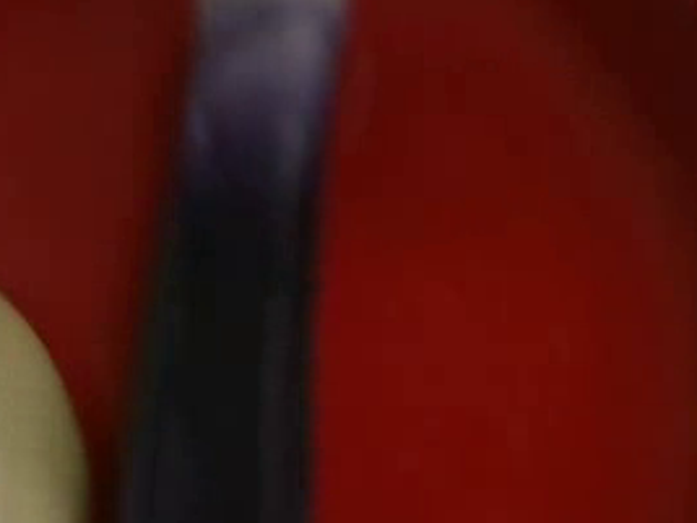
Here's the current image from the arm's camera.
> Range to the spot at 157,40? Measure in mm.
344
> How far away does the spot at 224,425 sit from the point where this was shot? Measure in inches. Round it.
12
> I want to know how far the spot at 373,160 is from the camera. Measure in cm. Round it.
34
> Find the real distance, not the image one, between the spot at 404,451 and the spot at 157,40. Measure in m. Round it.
0.10
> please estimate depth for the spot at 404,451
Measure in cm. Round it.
33
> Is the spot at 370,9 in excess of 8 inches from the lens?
Yes.
